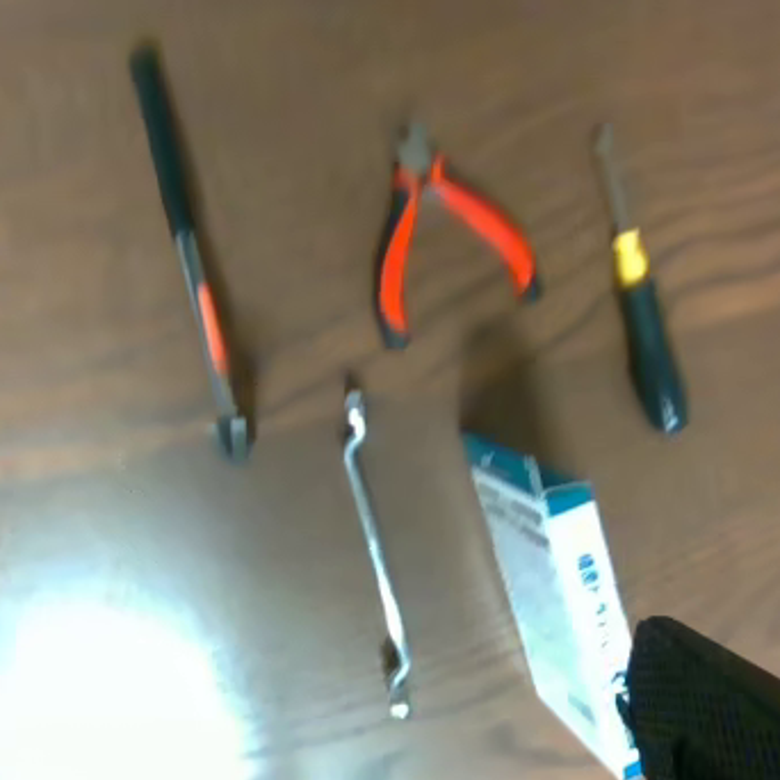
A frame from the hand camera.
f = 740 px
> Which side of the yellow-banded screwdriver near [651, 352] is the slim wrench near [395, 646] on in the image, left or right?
left
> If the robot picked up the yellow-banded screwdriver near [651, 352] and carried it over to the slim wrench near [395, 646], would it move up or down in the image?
down
